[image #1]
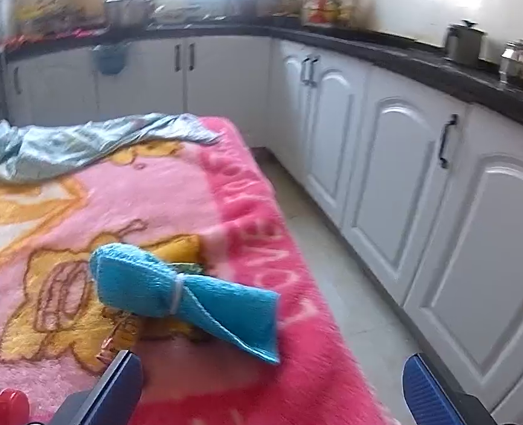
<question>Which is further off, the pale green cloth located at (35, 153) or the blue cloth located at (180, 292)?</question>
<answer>The pale green cloth.</answer>
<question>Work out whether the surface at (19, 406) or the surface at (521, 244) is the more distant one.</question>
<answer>The surface at (521, 244).</answer>
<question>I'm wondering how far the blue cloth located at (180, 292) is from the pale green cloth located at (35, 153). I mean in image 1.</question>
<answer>455 millimeters.</answer>
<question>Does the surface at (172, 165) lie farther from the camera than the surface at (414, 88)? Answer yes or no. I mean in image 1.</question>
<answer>No.</answer>
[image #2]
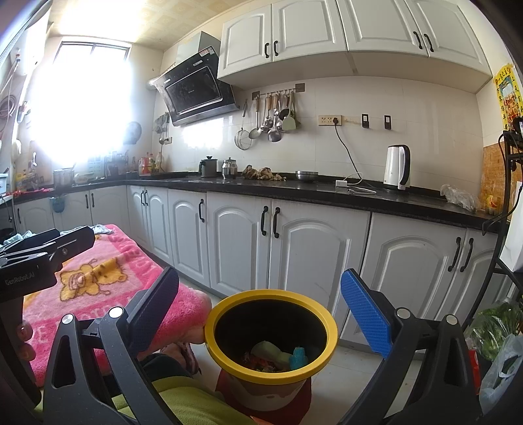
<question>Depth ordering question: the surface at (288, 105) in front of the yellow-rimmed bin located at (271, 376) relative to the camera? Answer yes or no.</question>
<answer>No.</answer>
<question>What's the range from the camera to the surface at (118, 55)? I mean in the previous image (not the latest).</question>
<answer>1448 millimeters.</answer>
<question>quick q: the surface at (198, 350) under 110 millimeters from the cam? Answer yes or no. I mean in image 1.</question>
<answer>No.</answer>
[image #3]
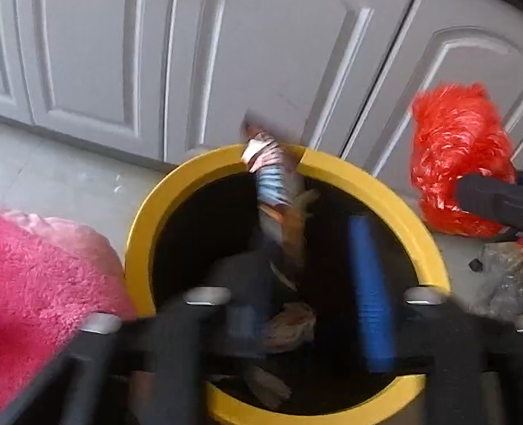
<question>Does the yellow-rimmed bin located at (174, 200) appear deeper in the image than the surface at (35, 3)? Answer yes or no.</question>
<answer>No.</answer>
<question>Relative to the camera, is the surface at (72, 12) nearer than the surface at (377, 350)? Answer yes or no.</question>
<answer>No.</answer>
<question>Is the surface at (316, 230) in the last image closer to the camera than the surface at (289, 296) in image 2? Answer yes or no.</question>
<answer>Yes.</answer>
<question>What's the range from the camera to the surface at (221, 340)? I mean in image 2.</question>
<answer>378 millimeters.</answer>
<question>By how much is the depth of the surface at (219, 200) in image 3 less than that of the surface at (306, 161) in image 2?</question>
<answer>909 millimeters.</answer>
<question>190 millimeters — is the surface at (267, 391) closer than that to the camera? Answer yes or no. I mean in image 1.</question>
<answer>No.</answer>
